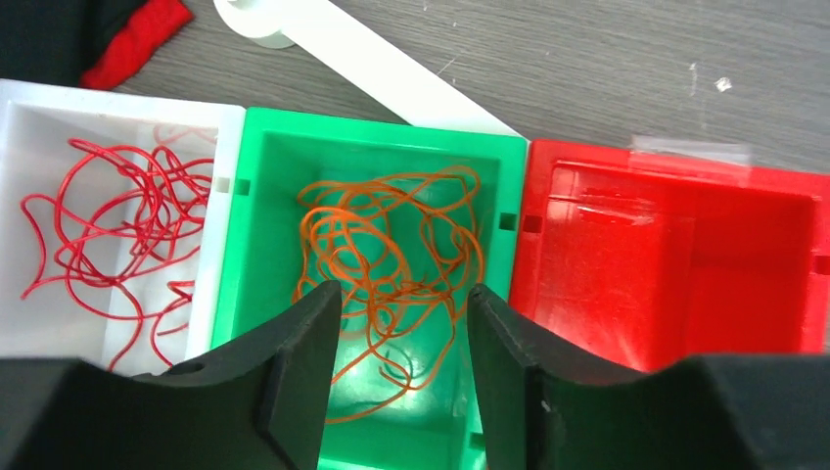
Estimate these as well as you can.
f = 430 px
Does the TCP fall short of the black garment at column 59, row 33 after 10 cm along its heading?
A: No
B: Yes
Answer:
B
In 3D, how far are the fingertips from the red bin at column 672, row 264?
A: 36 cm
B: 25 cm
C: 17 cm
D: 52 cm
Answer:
C
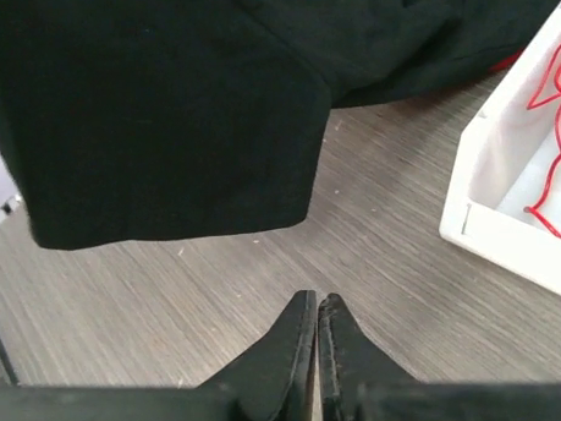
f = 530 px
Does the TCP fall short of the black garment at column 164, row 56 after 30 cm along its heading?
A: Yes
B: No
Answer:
B
